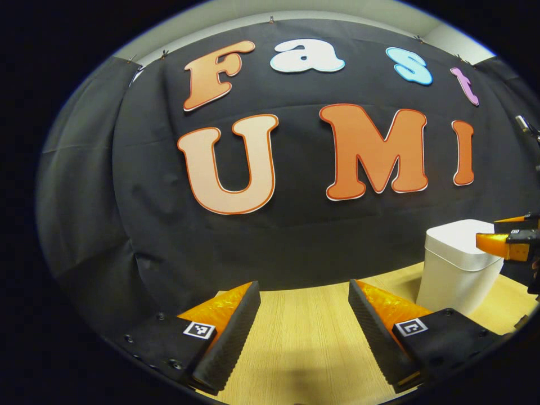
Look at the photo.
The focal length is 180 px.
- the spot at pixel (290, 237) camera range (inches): 20.4
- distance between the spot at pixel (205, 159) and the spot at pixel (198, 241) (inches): 11.5
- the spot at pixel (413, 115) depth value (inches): 14.3
